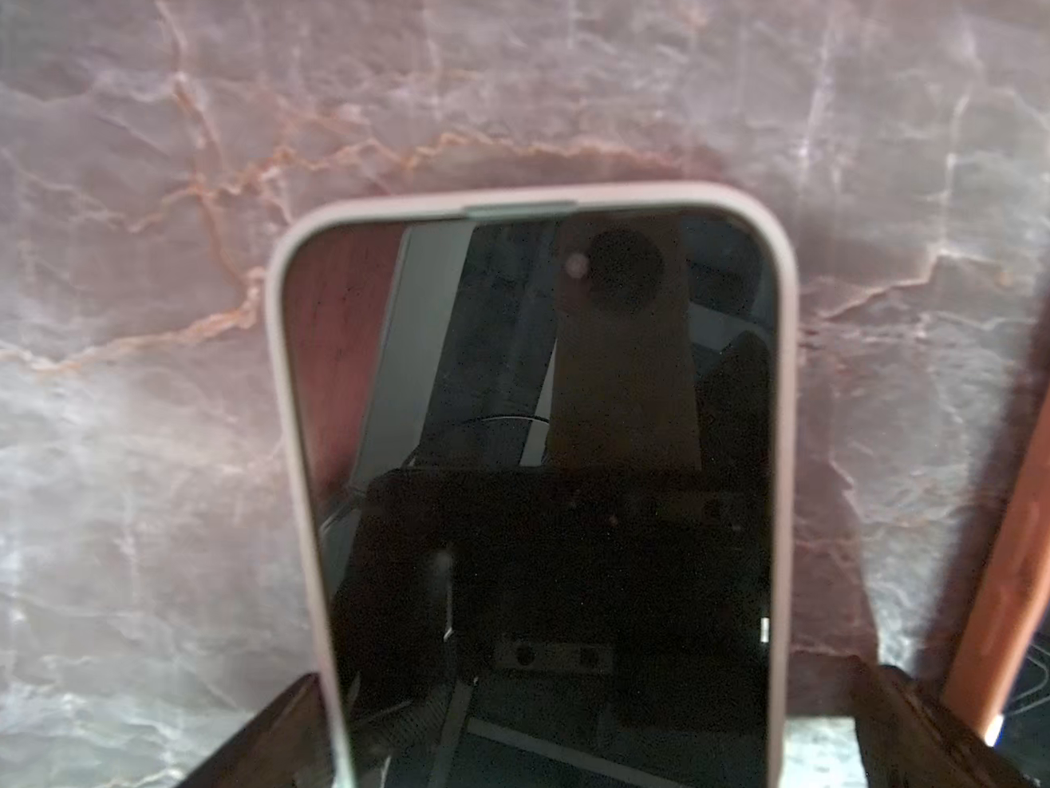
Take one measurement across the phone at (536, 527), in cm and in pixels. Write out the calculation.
True span ≈ 7.7 cm
Endpoints: (300, 529), (791, 525)
Span in pixels = √((791 − 300)² + (529 − 525)²) = 491 px
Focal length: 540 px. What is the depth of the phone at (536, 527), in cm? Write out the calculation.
Depth = focal length × true span ÷ span in pixels = 540 × 7.7 ÷ 491 = 8.5 cm
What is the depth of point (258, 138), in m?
0.082
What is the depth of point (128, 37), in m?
0.080
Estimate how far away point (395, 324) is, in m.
0.078
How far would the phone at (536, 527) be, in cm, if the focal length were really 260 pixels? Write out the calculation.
Depth = focal length × true span ÷ span in pixels = 260 × 7.7 ÷ 491 = 4.1 cm
